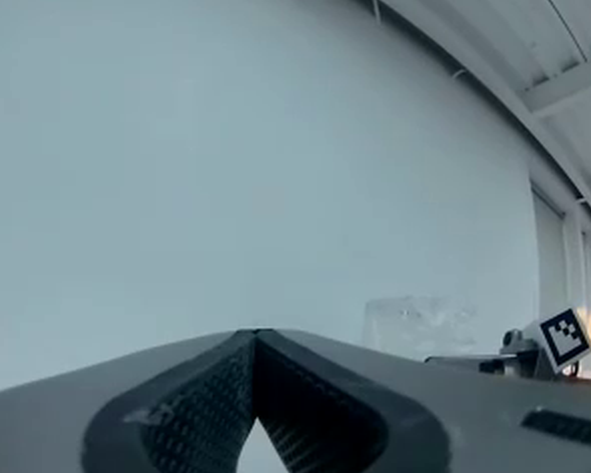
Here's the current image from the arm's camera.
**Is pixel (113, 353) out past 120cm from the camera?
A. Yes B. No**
B

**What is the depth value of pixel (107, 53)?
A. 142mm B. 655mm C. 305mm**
B

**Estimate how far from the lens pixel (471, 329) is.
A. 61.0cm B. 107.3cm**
A

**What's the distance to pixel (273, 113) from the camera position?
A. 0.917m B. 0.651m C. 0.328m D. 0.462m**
A

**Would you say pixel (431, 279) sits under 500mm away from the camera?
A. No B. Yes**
A

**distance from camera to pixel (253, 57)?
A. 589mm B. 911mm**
B

